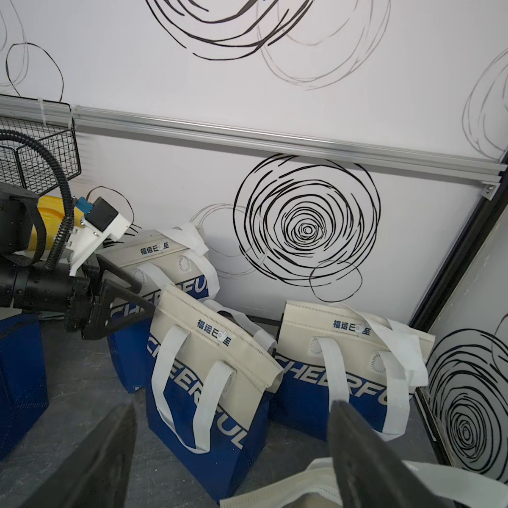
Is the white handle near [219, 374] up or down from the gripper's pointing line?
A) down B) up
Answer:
A
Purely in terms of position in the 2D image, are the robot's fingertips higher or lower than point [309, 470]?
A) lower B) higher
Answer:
B
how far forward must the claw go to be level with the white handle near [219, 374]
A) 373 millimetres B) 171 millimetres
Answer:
B
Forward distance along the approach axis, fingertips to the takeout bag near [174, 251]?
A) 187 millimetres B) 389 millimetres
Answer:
B
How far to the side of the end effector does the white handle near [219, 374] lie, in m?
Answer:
0.017 metres to the left
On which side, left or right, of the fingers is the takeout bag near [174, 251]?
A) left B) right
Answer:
A
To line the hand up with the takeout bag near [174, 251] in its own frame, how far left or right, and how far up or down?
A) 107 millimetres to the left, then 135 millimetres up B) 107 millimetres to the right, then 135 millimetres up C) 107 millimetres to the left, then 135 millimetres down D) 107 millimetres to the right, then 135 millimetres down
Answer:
C
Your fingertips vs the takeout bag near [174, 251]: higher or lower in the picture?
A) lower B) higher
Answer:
A
